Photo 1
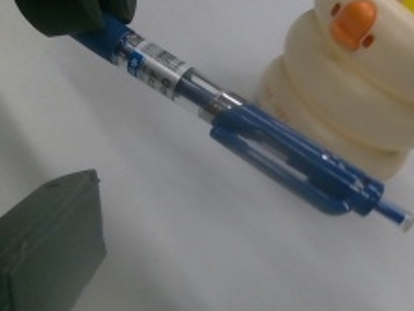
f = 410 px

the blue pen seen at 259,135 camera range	0.11 meters.
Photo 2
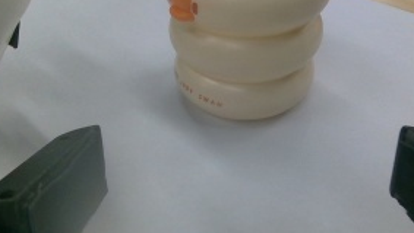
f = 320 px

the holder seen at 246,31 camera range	0.17 meters.
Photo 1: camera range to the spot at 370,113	0.19 meters.
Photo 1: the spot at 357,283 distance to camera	0.19 meters.
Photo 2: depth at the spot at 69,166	0.07 meters.
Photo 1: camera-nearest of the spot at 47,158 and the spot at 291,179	The spot at 291,179.
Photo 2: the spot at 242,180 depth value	0.18 meters.
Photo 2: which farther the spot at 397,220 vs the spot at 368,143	The spot at 368,143.
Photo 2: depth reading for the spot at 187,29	0.19 meters.
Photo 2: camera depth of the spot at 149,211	0.17 meters.
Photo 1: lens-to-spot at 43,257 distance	0.07 meters.
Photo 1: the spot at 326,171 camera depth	0.11 meters.
